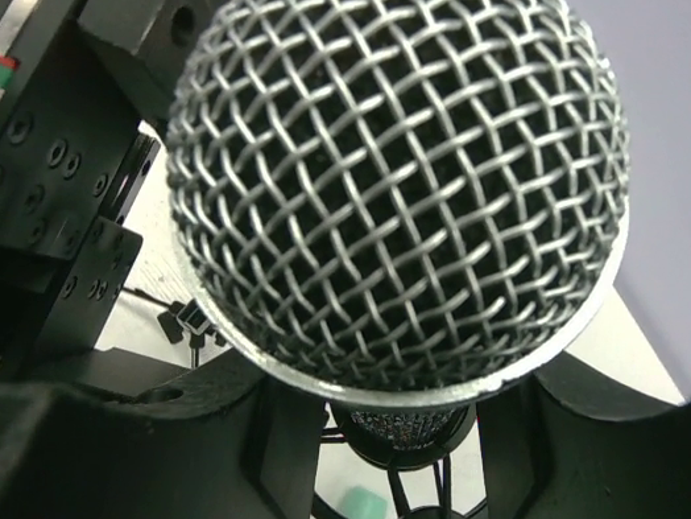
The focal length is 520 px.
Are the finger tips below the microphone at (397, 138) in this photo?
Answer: yes
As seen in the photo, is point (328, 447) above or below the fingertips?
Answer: below
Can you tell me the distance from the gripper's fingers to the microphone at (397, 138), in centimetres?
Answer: 9.7
